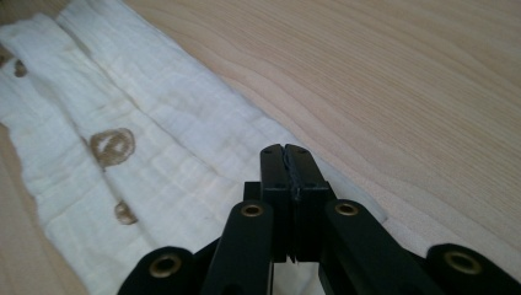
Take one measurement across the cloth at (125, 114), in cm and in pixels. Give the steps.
True span ≈ 14.3 cm
Endpoints: (38, 210), (183, 51)
Apparent span = √((183 - 38)² + (210 - 51)²) = 215 px
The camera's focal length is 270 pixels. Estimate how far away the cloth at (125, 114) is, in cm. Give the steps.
Depth = focal length × true span / apparent span = 270 × 14.3 / 215 = 18.0 cm
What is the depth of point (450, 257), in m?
0.055
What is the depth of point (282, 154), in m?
0.098
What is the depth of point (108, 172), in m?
0.164
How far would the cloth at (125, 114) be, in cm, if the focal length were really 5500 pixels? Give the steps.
Depth = focal length × true span / apparent span = 5500 × 14.3 / 215 = 365.8 cm
